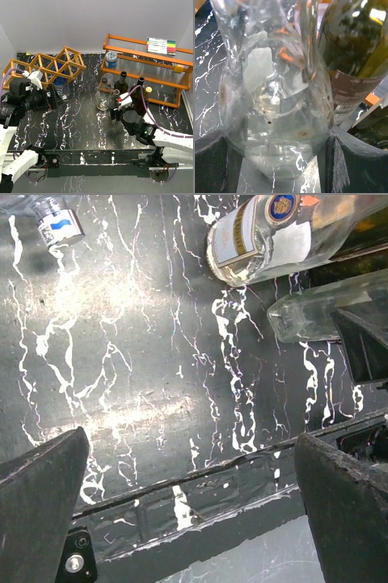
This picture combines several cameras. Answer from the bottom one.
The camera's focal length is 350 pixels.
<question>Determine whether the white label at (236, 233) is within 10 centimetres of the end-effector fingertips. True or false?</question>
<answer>false</answer>
